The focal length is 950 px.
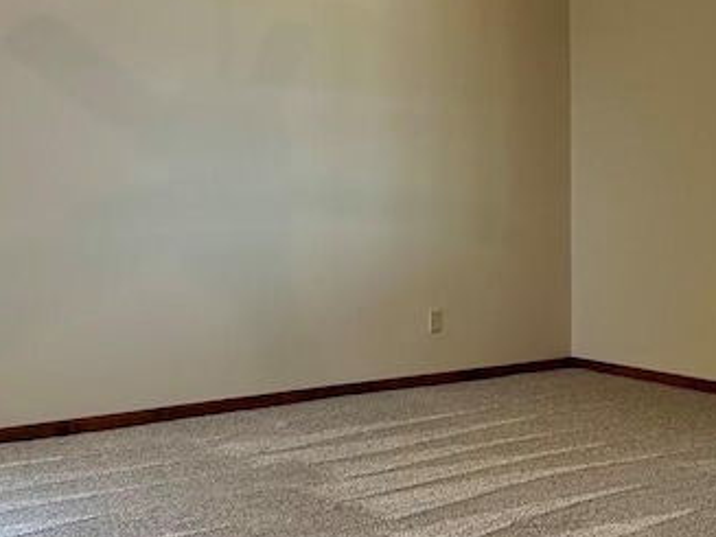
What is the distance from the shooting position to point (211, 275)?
14.1 ft

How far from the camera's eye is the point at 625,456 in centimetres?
378

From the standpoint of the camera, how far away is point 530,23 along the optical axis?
18.0ft

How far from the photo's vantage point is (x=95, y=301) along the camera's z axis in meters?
3.97

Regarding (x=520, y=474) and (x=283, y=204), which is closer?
(x=520, y=474)

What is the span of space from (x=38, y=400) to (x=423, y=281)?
2.11 m

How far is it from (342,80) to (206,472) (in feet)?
6.98

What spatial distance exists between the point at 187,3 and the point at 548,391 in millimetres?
2636

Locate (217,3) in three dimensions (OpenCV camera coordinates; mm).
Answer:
(-639, -1211, 4225)

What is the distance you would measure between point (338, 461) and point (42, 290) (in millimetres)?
1375

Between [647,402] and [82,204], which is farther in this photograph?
[647,402]

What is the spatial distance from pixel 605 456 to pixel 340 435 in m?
1.04

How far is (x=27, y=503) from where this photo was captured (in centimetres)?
306

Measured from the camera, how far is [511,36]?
540 cm

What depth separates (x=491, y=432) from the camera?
4102 millimetres

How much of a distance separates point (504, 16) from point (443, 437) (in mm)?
2545

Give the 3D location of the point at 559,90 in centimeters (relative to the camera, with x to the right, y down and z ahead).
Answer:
(118, -105, 564)

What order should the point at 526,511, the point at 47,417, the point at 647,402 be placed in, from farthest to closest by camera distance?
the point at 647,402
the point at 47,417
the point at 526,511

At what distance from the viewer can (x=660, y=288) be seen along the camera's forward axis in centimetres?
533

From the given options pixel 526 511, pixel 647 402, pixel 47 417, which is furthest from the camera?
pixel 647 402

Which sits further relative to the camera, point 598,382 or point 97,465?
point 598,382

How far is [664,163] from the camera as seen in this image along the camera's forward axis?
5258mm

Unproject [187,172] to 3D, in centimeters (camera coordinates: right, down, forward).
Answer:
(-76, -43, 418)
